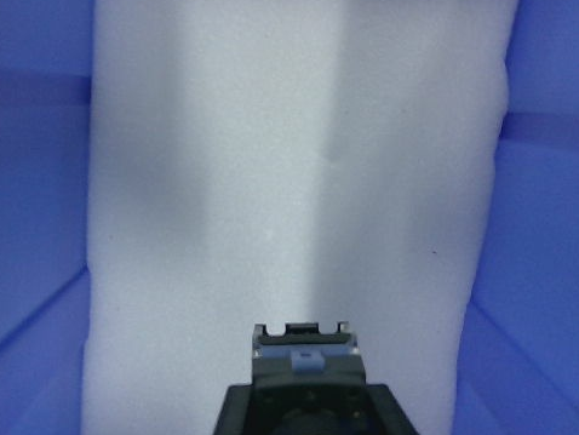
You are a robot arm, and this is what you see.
Guess how far the spot at pixel [552, 179] is from the lens. A rough figure will do. Tell me briefly.
Depth: 20 cm.
Guess how far the spot at pixel [195, 358] is from the lens. A rough figure will do. Tell me briefly.
Depth: 26 cm.
Guess how far the spot at pixel [43, 69] is from the lens. A rough figure will do. Tell me briefly.
Depth: 18 cm.
Guess how far the spot at pixel [6, 30] is from the lens. A rough figure will do. Tell me briefly.
Depth: 16 cm.
Guess how far the spot at pixel [436, 51] is from the lens. A rough figure will do. Tell me briefly.
Depth: 23 cm.
Guess how far the spot at pixel [376, 202] is from the lens. A rough figure will do. Tell me briefly.
Depth: 25 cm.
What's the z-distance of the spot at pixel [248, 154] from the camera? A rough figure will do. Tell me briefly.
It's roughly 24 cm from the lens.
